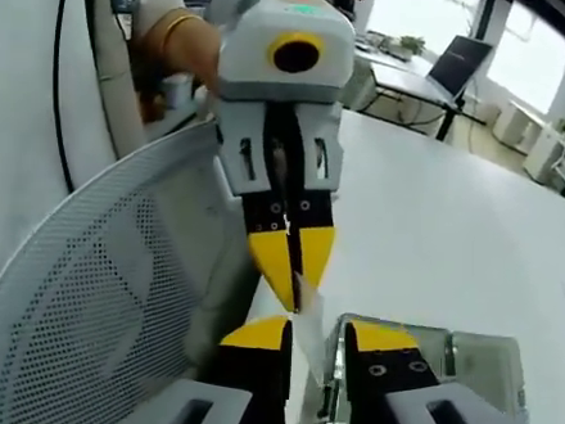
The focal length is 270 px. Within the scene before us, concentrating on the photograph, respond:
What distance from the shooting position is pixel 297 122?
16.0cm

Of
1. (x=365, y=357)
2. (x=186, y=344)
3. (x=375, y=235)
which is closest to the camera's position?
(x=365, y=357)

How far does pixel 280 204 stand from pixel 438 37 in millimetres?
4771

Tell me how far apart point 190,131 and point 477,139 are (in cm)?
413.1

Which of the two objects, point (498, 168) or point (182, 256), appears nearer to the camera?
point (182, 256)

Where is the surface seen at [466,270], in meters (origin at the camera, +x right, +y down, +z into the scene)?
(0.266, 0.090, 0.325)

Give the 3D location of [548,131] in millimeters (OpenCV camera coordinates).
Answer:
(3486, -1046, 2158)

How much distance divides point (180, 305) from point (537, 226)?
28.96 inches

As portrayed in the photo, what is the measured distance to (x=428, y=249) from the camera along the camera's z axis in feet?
1.147

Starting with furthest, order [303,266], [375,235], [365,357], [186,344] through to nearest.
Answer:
1. [375,235]
2. [186,344]
3. [303,266]
4. [365,357]

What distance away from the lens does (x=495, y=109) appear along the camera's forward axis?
11.224 ft

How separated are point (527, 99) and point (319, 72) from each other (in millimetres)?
5468

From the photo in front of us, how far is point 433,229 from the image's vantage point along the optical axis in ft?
1.262

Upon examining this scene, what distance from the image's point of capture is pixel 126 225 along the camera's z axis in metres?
0.177

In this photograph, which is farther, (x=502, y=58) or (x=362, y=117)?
(x=502, y=58)

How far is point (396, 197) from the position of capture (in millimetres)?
435

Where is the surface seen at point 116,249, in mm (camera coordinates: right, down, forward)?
(-121, 28, 169)

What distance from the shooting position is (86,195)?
0.145 meters

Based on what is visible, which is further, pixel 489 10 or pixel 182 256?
pixel 489 10

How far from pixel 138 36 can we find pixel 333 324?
16.53 inches

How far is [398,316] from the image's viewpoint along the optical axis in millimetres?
268

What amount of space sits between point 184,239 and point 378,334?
0.187 m

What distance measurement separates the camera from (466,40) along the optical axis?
639mm
